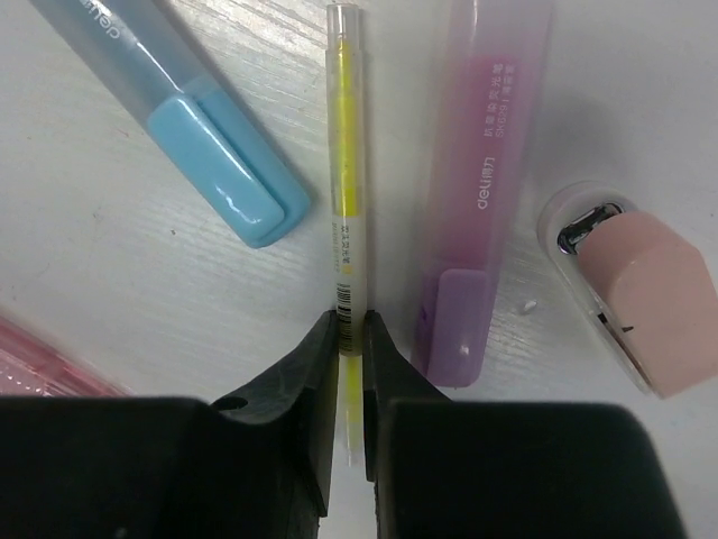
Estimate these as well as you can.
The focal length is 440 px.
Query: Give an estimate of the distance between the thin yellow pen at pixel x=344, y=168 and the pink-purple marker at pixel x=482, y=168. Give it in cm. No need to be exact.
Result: Roughly 4 centimeters.
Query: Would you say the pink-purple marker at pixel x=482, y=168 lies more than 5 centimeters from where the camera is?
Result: yes
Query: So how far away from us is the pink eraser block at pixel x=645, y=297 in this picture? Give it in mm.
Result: I'd say 99 millimeters.
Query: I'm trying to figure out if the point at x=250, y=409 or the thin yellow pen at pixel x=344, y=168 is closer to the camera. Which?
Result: The nearer one is the point at x=250, y=409.
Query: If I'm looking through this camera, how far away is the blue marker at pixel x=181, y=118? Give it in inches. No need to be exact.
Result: Estimated at 4 inches.
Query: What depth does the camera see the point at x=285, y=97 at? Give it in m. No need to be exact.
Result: I'd estimate 0.12 meters.
